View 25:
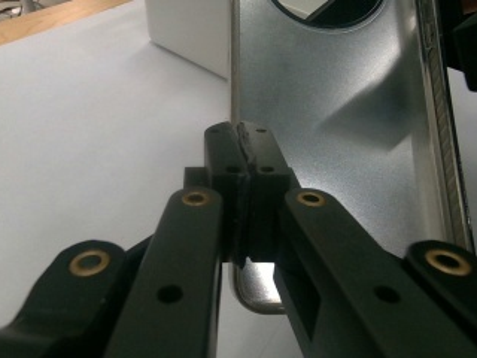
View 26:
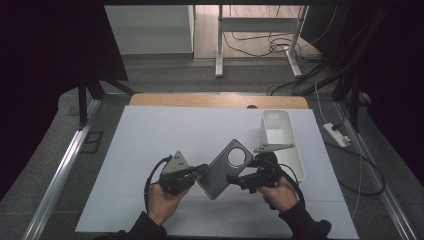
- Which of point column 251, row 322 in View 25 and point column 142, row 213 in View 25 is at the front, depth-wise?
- Point column 251, row 322 in View 25
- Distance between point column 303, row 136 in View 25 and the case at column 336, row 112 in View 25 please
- About 0.9 in
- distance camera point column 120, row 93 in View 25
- About 12.2 in
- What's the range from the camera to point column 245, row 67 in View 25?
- About 6.7 in
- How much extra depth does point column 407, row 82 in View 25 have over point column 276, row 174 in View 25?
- About 3.6 in
